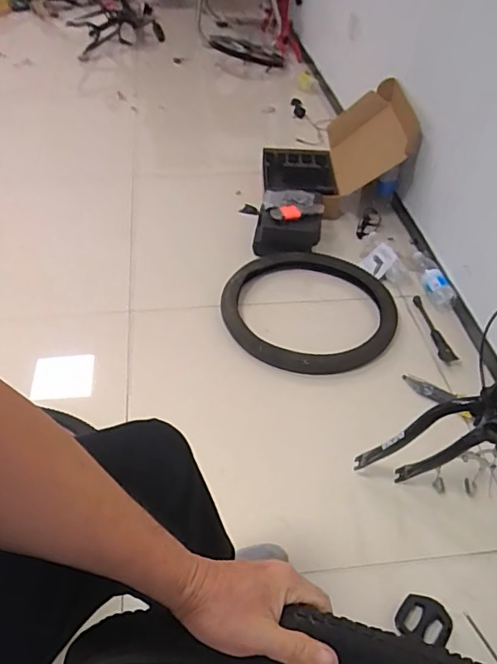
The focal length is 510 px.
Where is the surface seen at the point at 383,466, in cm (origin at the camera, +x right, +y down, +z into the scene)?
(29.0, 28.9, 106.3)

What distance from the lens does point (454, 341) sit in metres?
1.316

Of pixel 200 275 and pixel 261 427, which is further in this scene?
pixel 200 275

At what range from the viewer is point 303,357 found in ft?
4.211

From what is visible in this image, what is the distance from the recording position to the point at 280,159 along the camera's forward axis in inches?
79.30

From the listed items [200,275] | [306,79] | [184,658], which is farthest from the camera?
[306,79]

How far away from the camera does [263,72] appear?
270.5 centimetres

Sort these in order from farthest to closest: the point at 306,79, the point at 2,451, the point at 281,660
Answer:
1. the point at 306,79
2. the point at 281,660
3. the point at 2,451

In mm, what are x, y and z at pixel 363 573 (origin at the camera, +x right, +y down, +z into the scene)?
(218, 455, 907)

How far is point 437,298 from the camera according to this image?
144.7 cm

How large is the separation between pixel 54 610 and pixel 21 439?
0.239 metres

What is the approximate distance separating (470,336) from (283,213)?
0.650 metres

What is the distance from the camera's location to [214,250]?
79.95 inches

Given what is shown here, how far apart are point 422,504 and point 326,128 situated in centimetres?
172.0

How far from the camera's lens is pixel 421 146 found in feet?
5.542

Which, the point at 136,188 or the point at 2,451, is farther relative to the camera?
the point at 136,188

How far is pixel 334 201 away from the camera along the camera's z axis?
1910 millimetres

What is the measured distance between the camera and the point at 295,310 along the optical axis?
1486 millimetres

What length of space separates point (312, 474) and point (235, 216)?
113.1cm

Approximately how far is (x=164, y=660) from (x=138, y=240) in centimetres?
199.3

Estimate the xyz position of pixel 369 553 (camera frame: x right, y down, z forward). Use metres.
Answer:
(0.236, 0.427, 0.933)

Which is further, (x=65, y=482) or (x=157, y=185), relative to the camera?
(x=157, y=185)

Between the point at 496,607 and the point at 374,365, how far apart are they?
65.1cm
